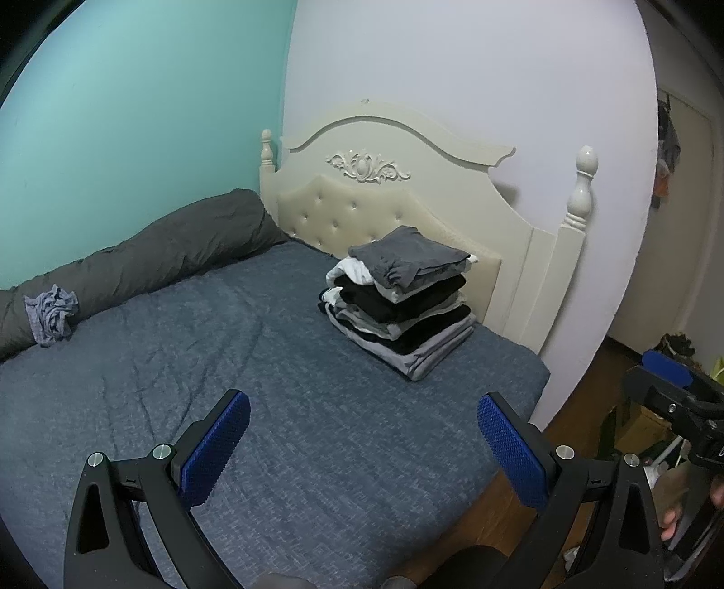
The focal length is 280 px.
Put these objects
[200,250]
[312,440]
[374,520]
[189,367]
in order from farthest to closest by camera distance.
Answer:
[200,250], [189,367], [312,440], [374,520]

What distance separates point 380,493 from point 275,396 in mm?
310

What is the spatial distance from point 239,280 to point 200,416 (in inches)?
24.14

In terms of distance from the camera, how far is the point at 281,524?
0.335 meters

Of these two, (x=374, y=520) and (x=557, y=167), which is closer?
(x=374, y=520)

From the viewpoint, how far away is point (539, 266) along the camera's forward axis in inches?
24.48

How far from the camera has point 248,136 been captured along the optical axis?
1.161 m

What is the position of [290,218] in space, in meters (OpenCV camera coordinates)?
(-0.349, -0.428, 1.262)

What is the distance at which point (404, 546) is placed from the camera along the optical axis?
31.5 cm

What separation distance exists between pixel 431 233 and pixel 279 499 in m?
0.775

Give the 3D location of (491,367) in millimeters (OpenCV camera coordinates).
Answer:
(318, 147, 633)

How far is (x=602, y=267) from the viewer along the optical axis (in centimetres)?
55.0

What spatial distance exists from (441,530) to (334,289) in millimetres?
671

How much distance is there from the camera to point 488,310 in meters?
0.780

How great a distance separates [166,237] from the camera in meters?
0.903

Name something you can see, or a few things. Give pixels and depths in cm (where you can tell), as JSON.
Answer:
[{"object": "long dark rolled duvet", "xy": [149, 258], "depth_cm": 84.2}, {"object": "small crumpled grey-blue garment", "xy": [50, 312]}]

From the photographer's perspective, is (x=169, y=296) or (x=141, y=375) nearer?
(x=141, y=375)

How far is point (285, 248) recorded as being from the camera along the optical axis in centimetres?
120.3
